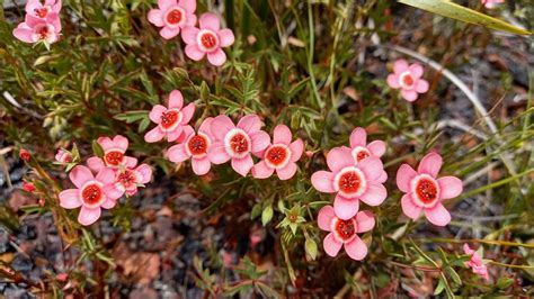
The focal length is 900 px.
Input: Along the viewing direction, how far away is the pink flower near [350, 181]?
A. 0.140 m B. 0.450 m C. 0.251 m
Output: C
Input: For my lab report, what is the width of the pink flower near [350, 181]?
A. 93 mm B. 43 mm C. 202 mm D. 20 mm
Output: D
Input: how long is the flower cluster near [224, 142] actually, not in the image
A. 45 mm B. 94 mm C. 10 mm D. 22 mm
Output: A
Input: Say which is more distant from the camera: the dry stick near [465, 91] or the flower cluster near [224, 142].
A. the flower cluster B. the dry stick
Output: B
